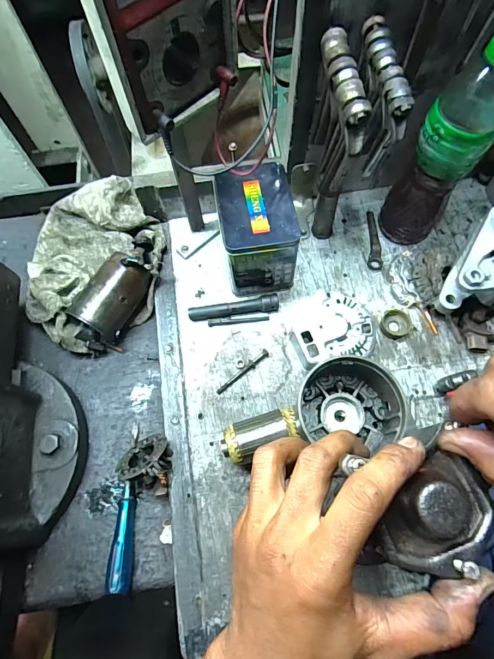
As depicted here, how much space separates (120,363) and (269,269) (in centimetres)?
26.1

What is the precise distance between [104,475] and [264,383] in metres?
0.245

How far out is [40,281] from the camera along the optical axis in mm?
553

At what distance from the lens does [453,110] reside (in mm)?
402

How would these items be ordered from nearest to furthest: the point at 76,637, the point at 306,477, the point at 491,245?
the point at 306,477 < the point at 491,245 < the point at 76,637

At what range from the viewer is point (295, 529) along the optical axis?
19.5cm

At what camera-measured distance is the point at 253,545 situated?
8.06 inches

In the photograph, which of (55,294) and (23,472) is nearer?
(23,472)

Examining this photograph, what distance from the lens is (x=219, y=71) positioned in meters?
0.362

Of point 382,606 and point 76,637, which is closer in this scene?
point 382,606

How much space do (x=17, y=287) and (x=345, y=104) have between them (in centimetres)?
49.1

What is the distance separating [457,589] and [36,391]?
1.660ft

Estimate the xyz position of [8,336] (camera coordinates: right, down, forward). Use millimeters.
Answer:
(-322, 10, 512)

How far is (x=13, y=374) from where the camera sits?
50.6cm

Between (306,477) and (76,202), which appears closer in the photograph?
(306,477)

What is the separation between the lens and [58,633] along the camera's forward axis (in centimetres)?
115.5

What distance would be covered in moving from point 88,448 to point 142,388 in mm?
105

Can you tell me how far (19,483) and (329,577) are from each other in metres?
0.414

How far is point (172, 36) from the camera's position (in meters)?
0.309

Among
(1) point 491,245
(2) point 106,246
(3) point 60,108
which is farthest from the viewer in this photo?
(3) point 60,108

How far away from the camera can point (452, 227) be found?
0.595 m

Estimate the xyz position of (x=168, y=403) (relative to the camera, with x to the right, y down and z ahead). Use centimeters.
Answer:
(-10.6, 10.1, 51.3)

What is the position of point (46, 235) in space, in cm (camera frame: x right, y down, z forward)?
(-32.8, -15.3, 61.8)
